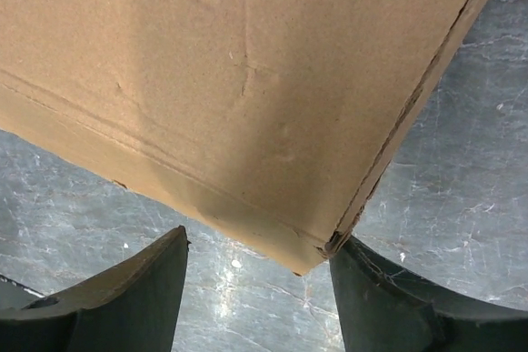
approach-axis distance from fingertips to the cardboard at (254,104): 1.1 cm
